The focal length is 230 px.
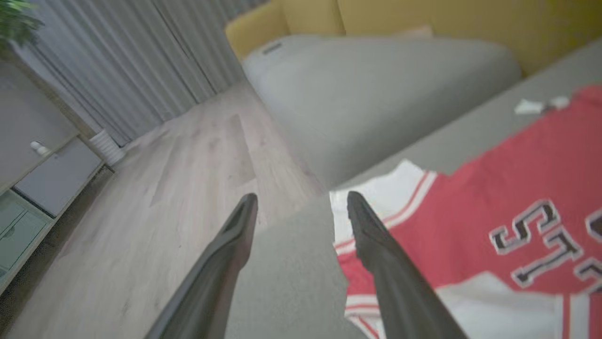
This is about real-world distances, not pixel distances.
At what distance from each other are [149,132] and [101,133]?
32.84 inches

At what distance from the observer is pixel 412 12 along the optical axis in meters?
0.846

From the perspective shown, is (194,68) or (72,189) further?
(194,68)

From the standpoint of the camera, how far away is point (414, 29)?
0.874 metres

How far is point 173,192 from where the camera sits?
1475 millimetres

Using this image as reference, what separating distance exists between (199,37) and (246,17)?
1034 mm

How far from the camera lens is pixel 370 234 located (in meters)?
0.079

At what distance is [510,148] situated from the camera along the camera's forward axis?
0.272 metres

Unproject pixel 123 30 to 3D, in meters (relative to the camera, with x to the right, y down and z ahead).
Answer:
(-2.160, -1.817, 2.680)

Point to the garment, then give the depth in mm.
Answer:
(494, 197), 235 mm

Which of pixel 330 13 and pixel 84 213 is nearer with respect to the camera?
pixel 330 13

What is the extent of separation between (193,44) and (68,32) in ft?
4.584

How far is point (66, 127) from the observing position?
2.397 m

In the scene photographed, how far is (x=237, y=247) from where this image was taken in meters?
0.077

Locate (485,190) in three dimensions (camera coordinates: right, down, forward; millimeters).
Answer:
(200, 12, 243)

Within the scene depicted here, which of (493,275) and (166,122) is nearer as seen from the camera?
(493,275)

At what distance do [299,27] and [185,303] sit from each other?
2.463 m

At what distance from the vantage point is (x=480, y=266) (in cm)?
19.7

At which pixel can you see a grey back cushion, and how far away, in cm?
[376,93], 57.5 cm
